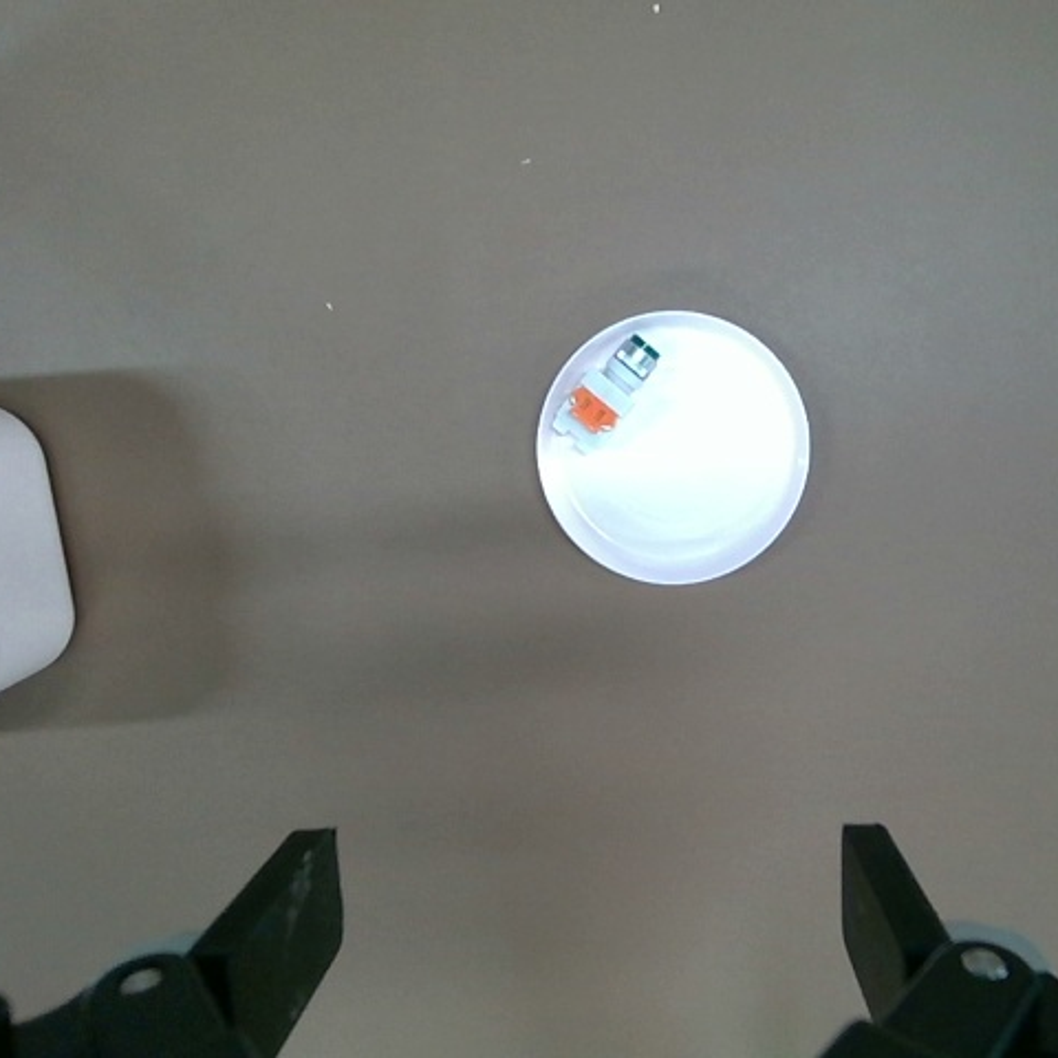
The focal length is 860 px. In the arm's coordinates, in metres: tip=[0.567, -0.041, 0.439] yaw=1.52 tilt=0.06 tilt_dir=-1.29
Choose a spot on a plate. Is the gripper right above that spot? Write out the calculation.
Plate: pixel (708, 474)
Where the gripper would land: (660, 532)
Gap right in the image ≈ 0.034 m
Gap up in the image ≈ 0.040 m
Image right, in the arm's axes = (cos(yaw), sin(yaw)) = (cos(1.52), sin(1.52)) = (0.051, 0.999)
Image up, in the arm's axes = (-sin(yaw), cos(yaw)) = (-0.999, 0.051)
Move = gap right × image right + gap up × image up = 0.034 × (0.051, 0.999) + 0.040 × (-0.999, 0.051) = (-0.038, 0.036) m
Goal = tip + move = (0.567, -0.041) + (-0.038, 0.036) = (0.529, -0.005) m
Length of the move = √((-0.038)² + 0.036²) = 0.052 m
Lined up (within 0.02 m)? 0.052 ≥ 0.02, so no
